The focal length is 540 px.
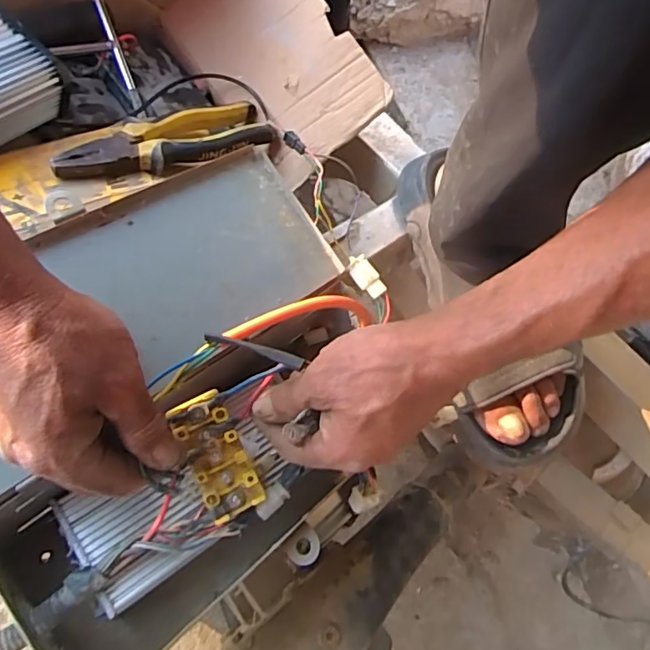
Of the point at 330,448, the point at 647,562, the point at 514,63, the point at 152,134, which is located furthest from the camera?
the point at 647,562

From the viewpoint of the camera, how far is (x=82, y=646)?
1.204 feet

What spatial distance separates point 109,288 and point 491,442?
0.307 m

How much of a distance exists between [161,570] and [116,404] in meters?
0.147

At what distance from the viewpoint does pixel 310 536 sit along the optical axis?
36.3 cm

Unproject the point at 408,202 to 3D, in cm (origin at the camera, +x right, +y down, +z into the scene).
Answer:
(7.5, -11.1, 48.6)

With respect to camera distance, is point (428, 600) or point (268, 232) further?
point (428, 600)

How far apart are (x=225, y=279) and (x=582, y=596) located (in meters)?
0.861

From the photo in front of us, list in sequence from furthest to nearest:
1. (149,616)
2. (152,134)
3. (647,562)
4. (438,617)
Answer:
1. (438,617)
2. (647,562)
3. (152,134)
4. (149,616)

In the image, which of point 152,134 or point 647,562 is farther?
point 647,562

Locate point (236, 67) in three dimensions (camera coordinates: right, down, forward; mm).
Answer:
(-87, -255, 526)

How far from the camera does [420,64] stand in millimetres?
1037

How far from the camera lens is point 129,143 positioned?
0.433m

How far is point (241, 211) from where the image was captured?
41.9cm

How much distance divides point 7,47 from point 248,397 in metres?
0.322

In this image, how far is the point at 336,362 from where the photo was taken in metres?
0.300

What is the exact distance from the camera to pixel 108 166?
41.6 centimetres

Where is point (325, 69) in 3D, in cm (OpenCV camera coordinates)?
(0.0, -24.2, 50.5)

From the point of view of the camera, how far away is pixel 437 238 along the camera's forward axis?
385 mm

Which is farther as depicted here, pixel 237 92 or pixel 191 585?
pixel 237 92

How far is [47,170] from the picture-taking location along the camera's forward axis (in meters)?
0.410

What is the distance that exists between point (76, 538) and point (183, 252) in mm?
202

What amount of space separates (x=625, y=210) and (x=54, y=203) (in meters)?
0.334
